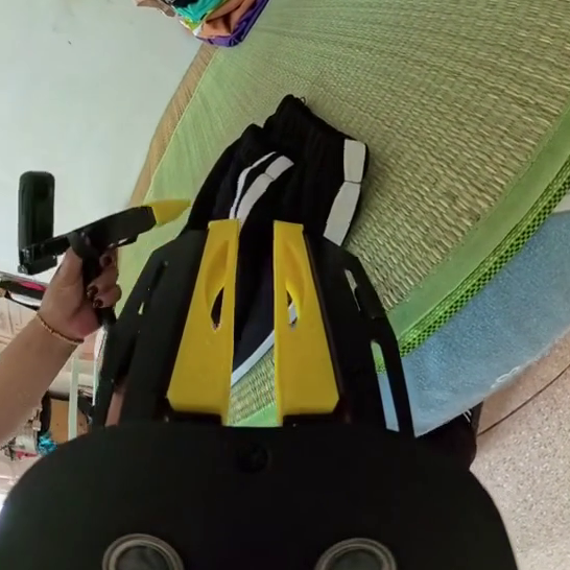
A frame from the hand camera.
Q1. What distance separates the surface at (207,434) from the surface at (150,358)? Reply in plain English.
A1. Estimated: 1.0 inches.

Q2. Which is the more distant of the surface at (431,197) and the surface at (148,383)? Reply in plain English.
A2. Farther: the surface at (431,197)

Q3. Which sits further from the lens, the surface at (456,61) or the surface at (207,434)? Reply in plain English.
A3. The surface at (456,61) is deeper.

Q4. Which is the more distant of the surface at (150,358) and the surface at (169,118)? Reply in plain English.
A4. Farther: the surface at (169,118)

